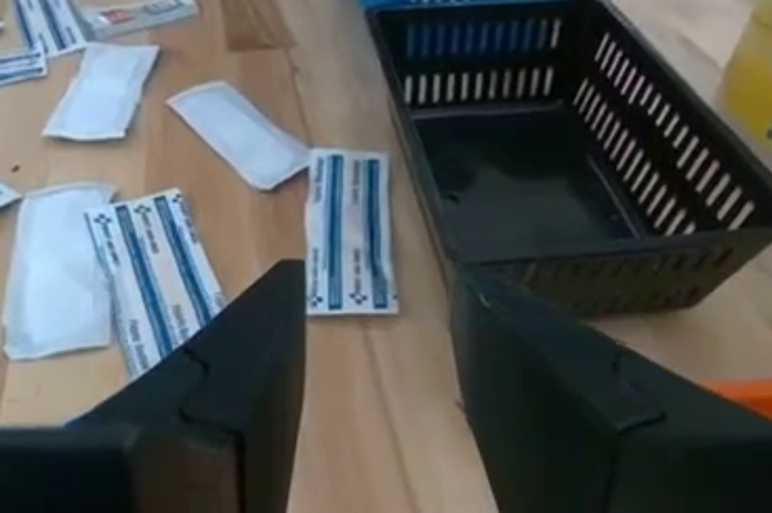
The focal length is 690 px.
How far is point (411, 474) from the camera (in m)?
0.197
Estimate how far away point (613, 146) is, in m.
0.291
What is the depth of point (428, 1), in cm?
33.2
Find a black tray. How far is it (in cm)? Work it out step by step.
Location: (600, 196)
Endpoints: (416, 7), (692, 304)
Apparent size = sqrt((692 - 416)^2 + (304 - 7)^2) = 405 px
Physical size ≈ 16.1 cm
Depth = focal length * physical size / apparent size = 690 * 16.1 / 405 = 27.4 cm
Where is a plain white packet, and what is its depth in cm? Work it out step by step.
Location: (57, 291)
Endpoints: (10, 269), (105, 272)
Apparent size = sqrt((105 - 10)^2 + (272 - 269)^2) = 95 px
Physical size ≈ 3.6 cm
Depth = focal length * physical size / apparent size = 690 * 3.6 / 95 = 26.1 cm
